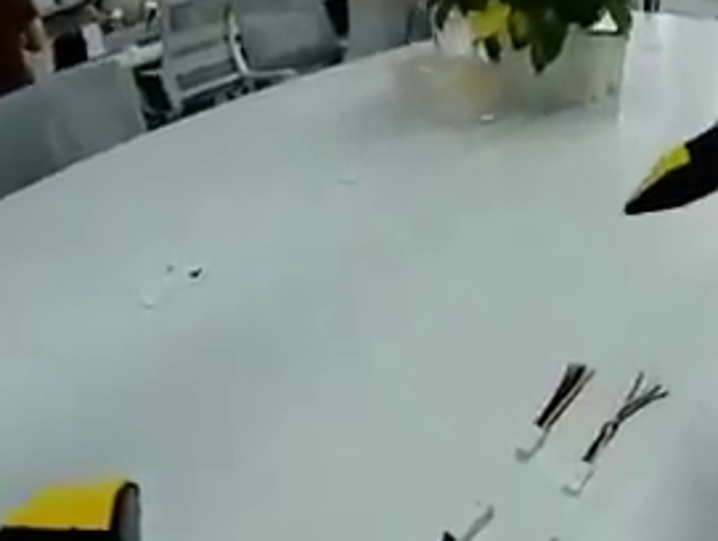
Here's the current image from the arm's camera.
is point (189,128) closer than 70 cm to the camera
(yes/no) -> no
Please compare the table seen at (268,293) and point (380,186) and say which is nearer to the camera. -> The table seen at (268,293), by the look of it.
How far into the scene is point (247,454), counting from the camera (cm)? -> About 30.8 cm.
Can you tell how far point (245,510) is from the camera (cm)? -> I'd say 27.3 cm.
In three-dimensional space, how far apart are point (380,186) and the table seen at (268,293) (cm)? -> approx 20.5 cm
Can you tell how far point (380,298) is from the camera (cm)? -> Depth: 42.2 cm.
